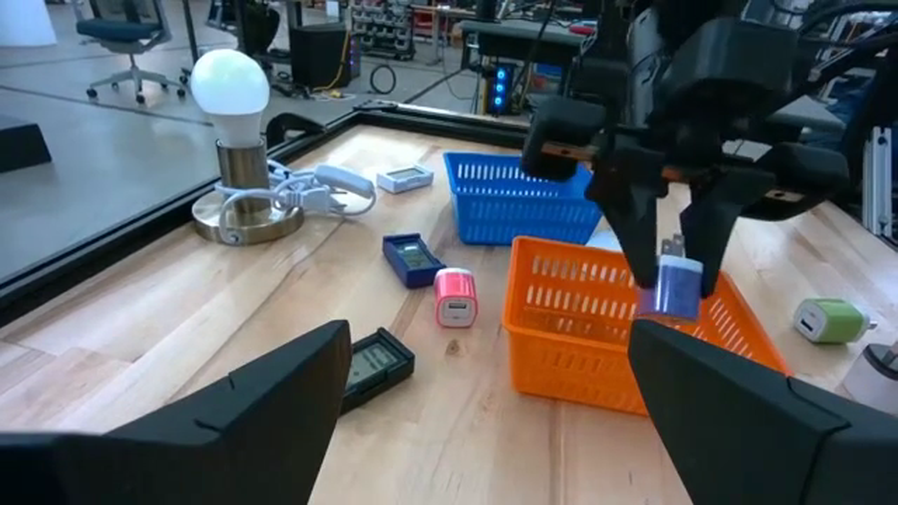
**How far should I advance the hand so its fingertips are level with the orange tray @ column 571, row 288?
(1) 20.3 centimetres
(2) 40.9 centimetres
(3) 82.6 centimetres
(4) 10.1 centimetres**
1

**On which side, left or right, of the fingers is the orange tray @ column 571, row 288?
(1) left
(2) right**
2

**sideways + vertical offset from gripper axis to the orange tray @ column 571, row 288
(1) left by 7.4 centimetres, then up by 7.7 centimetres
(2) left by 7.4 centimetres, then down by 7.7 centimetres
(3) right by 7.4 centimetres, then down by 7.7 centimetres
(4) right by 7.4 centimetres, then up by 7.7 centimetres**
3

